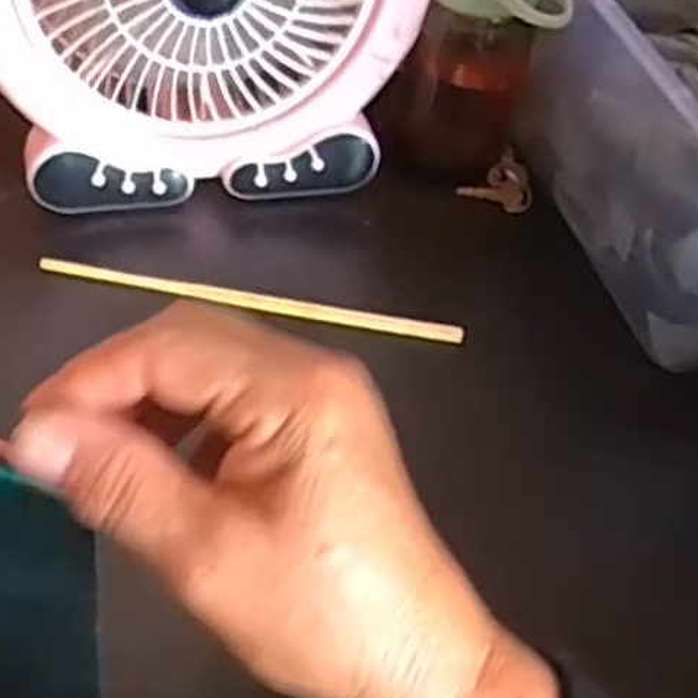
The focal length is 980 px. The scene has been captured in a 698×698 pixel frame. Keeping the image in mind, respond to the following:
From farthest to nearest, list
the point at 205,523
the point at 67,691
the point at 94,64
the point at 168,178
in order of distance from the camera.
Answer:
the point at 168,178
the point at 94,64
the point at 67,691
the point at 205,523

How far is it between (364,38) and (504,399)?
0.771 ft

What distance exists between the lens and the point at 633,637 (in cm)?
55.9

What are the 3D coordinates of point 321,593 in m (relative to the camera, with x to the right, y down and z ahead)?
(-0.006, 0.058, 0.231)

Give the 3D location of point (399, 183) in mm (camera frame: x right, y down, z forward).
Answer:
(31, -102, 603)

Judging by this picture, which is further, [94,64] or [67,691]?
[94,64]

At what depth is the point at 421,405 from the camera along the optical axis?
2.091 ft

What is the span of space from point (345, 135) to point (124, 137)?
125 millimetres

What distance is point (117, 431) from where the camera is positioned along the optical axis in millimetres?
242

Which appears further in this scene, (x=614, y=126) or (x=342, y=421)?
(x=614, y=126)

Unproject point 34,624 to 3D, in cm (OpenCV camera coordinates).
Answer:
(-9.1, 7.9, 27.5)

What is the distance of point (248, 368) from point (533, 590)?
1.369 feet

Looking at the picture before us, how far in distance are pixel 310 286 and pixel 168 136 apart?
13.3 centimetres

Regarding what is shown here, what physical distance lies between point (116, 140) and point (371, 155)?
0.495ft

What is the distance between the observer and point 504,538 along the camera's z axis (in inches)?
24.46

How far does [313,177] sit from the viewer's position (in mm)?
571

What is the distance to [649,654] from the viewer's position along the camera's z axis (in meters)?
0.55

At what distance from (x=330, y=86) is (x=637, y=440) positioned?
267 millimetres

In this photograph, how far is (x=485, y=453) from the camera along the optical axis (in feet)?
2.05

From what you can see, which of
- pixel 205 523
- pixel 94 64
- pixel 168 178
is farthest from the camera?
pixel 168 178

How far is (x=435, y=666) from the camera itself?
240mm

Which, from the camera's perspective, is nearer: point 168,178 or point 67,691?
point 67,691

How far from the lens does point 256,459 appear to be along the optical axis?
0.24 m
